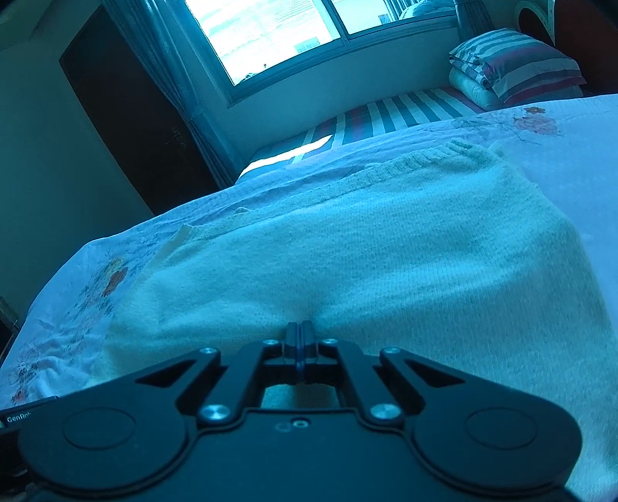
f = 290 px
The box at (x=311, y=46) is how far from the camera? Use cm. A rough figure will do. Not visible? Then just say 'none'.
none

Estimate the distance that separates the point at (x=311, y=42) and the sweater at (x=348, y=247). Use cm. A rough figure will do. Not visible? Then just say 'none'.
192

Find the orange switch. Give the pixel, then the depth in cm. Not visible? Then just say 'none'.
none

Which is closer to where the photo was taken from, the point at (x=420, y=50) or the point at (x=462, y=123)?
point at (x=462, y=123)

